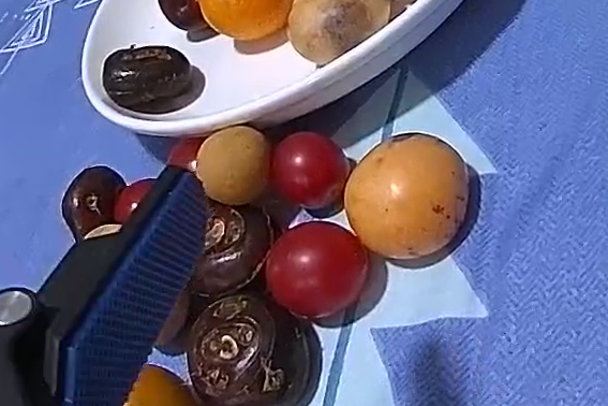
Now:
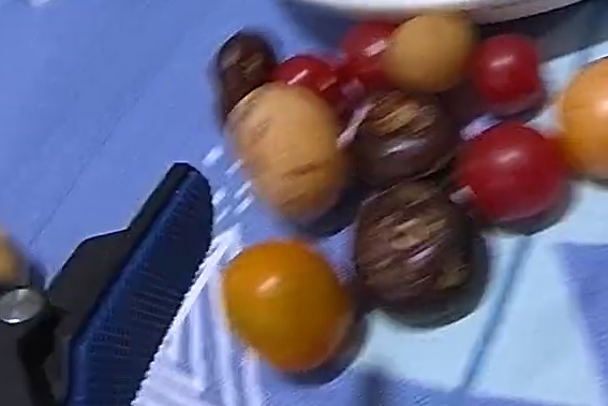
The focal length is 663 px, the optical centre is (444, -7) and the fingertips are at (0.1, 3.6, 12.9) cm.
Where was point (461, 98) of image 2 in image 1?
[268, 203]
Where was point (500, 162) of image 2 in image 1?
[300, 264]
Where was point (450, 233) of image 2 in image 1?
[267, 338]
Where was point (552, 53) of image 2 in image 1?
[356, 135]
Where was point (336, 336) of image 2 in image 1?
out of view
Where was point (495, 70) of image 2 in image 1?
[293, 170]
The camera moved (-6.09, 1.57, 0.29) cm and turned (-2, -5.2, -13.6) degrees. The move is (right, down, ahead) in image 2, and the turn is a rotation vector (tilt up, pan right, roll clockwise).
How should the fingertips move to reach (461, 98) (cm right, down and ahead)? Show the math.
In image 1: (268, 203)
Lens distortion: too large to triangulate
Depth by eye ≈ 22.6 cm
Right of the camera = (x - centre x) × depth / focal length = (461 - 444) × 22.6 / 663 = 0.6 cm
Down from the camera = (y - centre y) × depth / focal length = (98 - (-7)) × 22.6 / 663 = 3.6 cm
Offset = (right, down, depth) - fingertips = (0.6, 3.6, 22.6) - (0.1, 3.6, 12.9) = (0.5, 0.0, 9.7) cm
If I closed now, would that point be between the fingertips? no
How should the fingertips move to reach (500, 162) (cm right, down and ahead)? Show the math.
In image 1: (300, 264)
Lens distortion: too large to triangulate
Depth by eye ≈ 18.2 cm
Right of the camera ≈ 1.6 cm
Down from the camera ≈ 4.8 cm
Offset = (right, down, depth) - fingertips = (1.6, 4.8, 18.2) - (0.1, 3.6, 12.9) = (1.5, 1.2, 5.3) cm
If I closed now, would that point be between the fingertips? no
